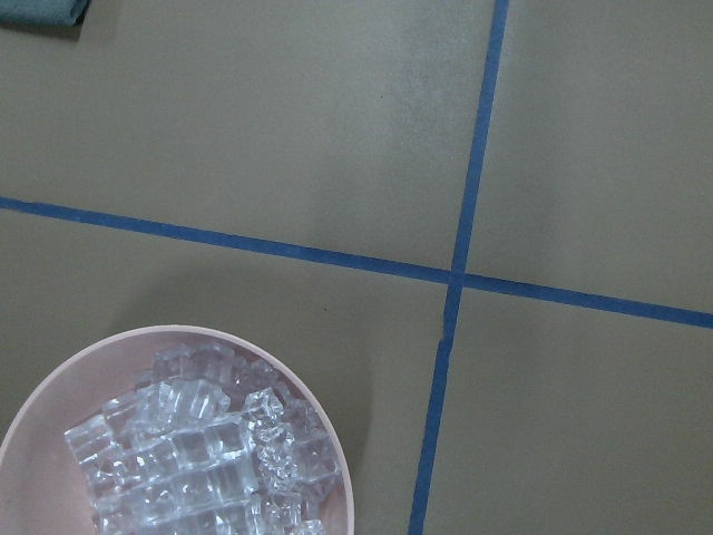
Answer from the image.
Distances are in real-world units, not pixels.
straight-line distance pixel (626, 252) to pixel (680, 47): 15.9 centimeters
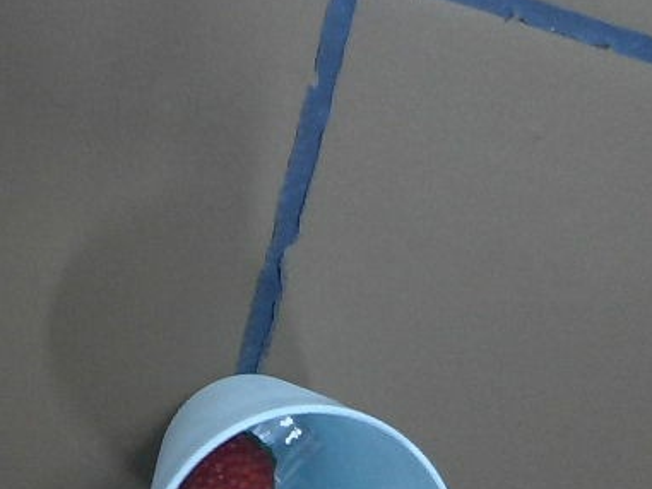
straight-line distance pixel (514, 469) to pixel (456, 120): 12.3 centimeters
